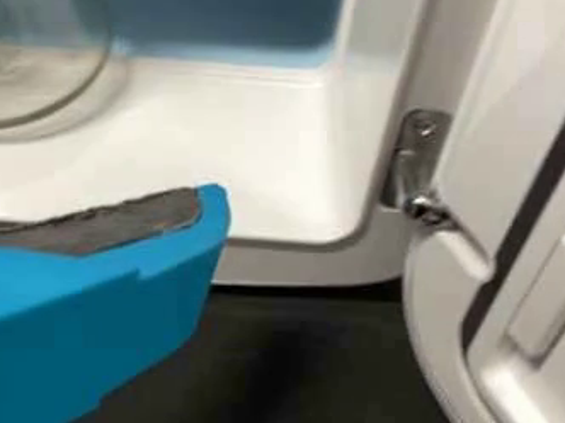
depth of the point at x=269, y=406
Its depth is about 194 millimeters.
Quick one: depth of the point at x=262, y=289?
The depth is 218 millimeters.
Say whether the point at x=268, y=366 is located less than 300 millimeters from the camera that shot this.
Yes.
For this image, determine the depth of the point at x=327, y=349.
Roughly 204 millimeters from the viewpoint.
